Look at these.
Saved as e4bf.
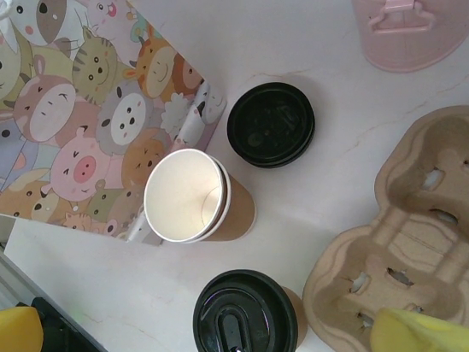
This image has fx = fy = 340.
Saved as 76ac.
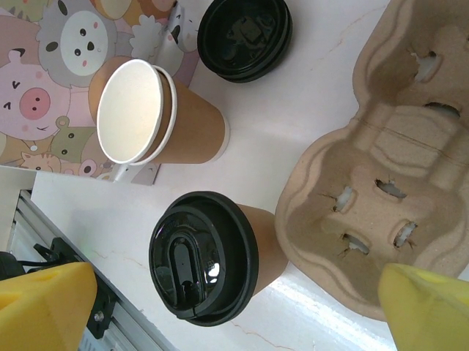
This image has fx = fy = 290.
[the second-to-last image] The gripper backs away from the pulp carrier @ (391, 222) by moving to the left.
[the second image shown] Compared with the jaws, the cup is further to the left in the image.
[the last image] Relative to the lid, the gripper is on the right.
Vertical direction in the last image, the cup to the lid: down.
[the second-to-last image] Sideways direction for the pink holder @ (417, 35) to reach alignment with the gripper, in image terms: left.
